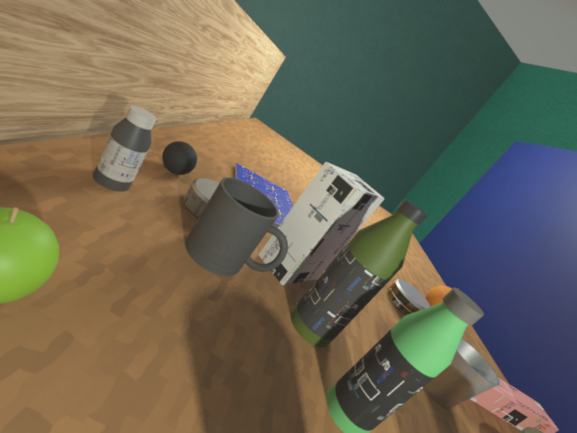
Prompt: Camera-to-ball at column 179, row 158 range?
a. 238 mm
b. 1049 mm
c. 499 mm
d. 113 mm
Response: c

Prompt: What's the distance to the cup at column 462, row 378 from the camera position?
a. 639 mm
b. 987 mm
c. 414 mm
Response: c

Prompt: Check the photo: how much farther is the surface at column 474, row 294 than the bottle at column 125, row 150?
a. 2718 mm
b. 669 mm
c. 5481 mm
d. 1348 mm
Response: b

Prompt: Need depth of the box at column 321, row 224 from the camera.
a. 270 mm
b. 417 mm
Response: b

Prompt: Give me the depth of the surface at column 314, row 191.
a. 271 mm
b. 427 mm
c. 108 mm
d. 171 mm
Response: b

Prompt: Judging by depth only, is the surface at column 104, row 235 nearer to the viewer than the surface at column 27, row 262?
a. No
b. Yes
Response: a

